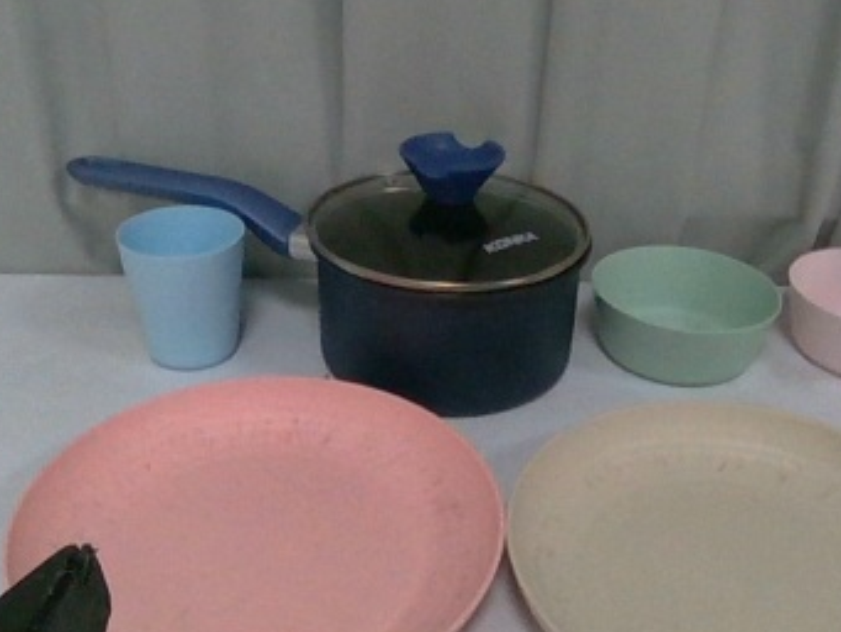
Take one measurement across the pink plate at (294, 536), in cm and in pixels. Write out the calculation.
Real size: about 22.1 cm
Edges: (8, 551), (501, 551)
Apparent size = 501 - 8 = 493 px
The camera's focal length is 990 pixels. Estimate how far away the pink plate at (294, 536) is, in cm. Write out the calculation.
Depth = focal length * real size / apparent size = 990 * 22.1 / 493 = 44.4 cm
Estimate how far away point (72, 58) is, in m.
0.613
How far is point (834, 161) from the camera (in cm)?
65.7
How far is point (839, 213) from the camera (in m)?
0.693
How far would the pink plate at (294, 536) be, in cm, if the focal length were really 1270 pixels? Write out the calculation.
Depth = focal length * real size / apparent size = 1270 * 22.1 / 493 = 56.9 cm
